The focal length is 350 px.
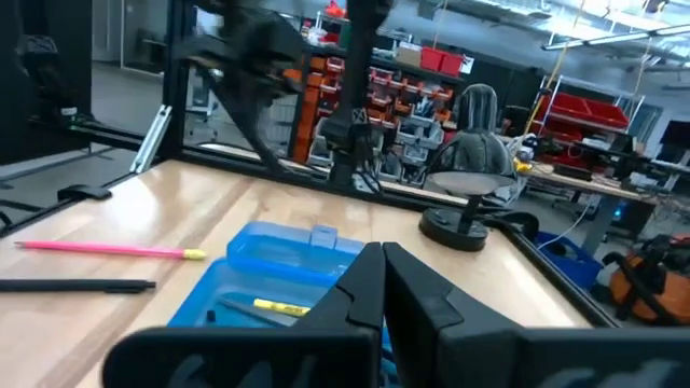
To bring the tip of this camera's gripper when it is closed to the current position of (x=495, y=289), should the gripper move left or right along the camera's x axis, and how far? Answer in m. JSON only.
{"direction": "right", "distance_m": 0.209}

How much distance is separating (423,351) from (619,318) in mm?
2838

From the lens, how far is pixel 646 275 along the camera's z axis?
7.003 ft

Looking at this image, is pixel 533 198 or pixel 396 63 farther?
pixel 533 198

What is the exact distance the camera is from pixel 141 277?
0.360 metres

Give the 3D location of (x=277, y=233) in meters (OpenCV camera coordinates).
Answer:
(-0.097, 0.053, 0.492)

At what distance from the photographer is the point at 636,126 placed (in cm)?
445.0

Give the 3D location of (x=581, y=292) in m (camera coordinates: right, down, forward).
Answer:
(0.361, 0.149, 0.532)

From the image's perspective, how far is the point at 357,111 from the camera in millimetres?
691

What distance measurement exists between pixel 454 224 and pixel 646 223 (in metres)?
3.763

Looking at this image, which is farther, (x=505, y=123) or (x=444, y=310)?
(x=505, y=123)

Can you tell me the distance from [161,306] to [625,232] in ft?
13.948

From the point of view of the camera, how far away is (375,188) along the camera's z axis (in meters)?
0.761

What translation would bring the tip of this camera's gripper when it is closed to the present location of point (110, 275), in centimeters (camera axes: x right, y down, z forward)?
(-25.1, 6.3, 24.4)

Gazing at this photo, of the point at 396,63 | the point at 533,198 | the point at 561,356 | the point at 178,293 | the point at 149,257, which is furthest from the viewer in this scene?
the point at 533,198

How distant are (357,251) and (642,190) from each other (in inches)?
122.52

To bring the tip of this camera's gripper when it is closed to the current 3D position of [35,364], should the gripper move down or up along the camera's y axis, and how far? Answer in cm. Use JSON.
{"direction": "down", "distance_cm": 10.3}

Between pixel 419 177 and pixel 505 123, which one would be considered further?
pixel 505 123

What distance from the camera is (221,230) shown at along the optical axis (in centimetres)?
49.4

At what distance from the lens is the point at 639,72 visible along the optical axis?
4.379 meters

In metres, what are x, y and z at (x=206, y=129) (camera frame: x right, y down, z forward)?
(-1.352, -0.633, 3.355)

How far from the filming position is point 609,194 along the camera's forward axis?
2.363 metres

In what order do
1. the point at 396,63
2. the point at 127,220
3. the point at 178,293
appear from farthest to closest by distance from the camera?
the point at 396,63 → the point at 127,220 → the point at 178,293

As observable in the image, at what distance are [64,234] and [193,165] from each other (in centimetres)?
33.6

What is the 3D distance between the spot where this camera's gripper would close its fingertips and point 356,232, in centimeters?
48.5

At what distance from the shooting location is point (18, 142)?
2.148m

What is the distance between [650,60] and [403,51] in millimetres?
4158
